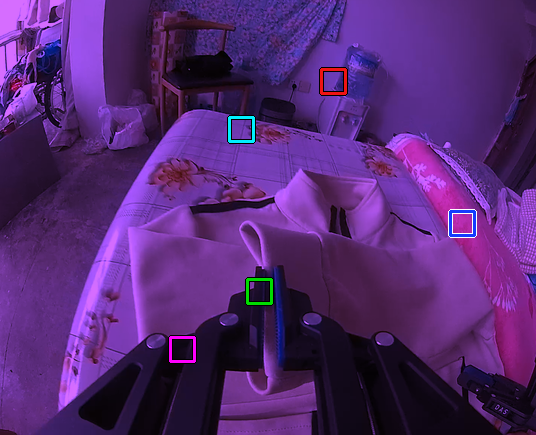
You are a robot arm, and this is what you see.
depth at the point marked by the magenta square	6.9 cm.
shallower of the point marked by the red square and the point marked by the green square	The point marked by the green square.
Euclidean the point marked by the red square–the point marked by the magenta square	189.7 cm.
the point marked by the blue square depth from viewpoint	38.9 cm.
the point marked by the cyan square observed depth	49.2 cm.
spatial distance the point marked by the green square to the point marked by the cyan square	45.7 cm.
